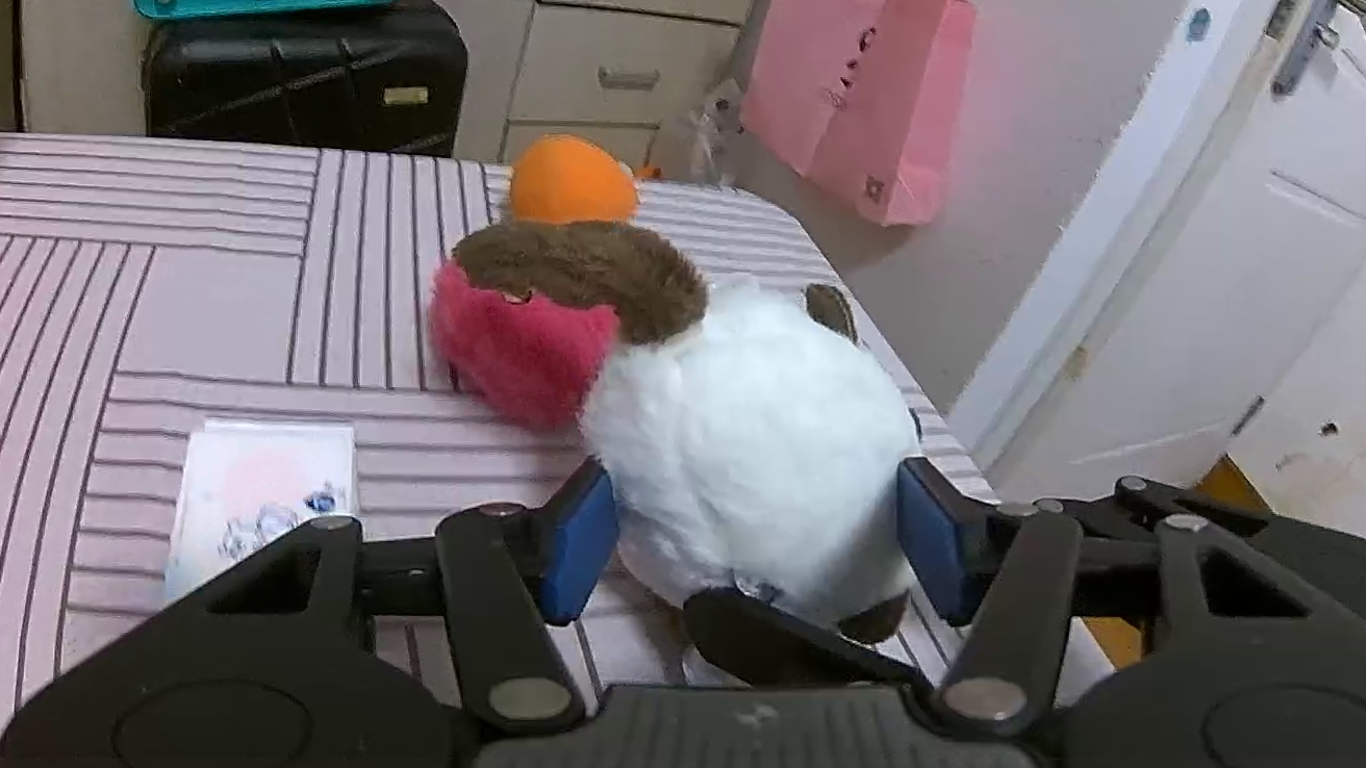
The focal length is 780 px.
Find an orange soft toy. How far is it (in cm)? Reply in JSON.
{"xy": [571, 183], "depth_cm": 27.7}
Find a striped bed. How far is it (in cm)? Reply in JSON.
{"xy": [122, 296], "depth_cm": 18.4}
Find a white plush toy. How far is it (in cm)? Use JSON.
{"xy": [747, 418], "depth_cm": 14.2}
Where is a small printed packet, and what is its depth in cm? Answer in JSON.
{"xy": [260, 493], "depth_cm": 14.0}
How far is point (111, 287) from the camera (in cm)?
18.4
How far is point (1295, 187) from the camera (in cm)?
83.4
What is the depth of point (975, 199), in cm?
82.2
